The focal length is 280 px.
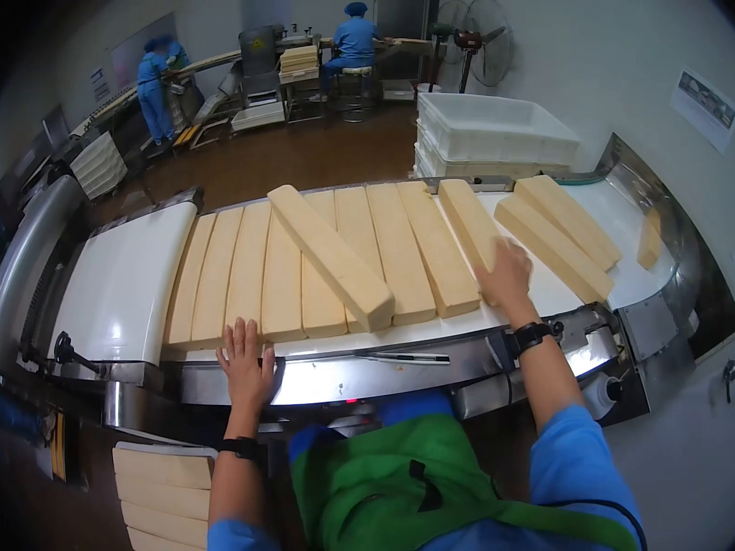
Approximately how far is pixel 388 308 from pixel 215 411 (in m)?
0.540

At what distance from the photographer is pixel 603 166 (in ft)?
3.011

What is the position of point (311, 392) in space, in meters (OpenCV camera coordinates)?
(-0.099, 0.200, 0.451)

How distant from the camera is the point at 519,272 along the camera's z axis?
452 millimetres

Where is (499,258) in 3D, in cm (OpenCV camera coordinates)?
(24.2, -3.2, 48.1)

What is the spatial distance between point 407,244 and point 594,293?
452 mm

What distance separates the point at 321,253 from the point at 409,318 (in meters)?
0.192

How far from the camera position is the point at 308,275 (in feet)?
1.743

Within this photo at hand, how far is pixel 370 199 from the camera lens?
0.657 metres

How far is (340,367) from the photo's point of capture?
1.545 feet

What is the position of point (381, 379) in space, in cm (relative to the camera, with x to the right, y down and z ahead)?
(2.1, 17.7, 45.6)

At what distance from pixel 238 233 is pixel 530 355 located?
0.642 m

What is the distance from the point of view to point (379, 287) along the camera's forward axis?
0.412 m

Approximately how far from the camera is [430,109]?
957 millimetres

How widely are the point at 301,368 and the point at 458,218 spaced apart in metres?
0.468

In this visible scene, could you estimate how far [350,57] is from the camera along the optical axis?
95.80 inches

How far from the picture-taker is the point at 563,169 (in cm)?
107.4

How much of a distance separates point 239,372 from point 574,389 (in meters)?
0.528
